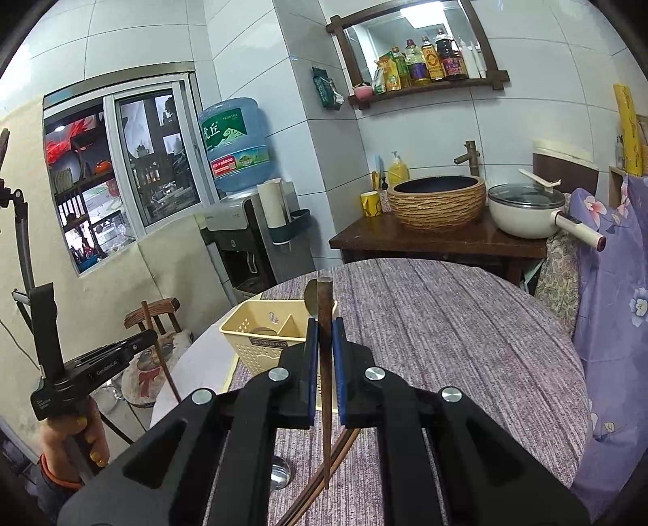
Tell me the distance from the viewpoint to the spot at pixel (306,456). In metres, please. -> 0.244
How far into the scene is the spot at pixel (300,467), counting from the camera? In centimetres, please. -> 22.9
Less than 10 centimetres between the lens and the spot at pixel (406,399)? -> yep
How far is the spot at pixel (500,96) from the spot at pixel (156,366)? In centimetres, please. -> 162.3
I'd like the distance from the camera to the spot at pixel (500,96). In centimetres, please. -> 65.9
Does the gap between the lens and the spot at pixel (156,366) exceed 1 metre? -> nope
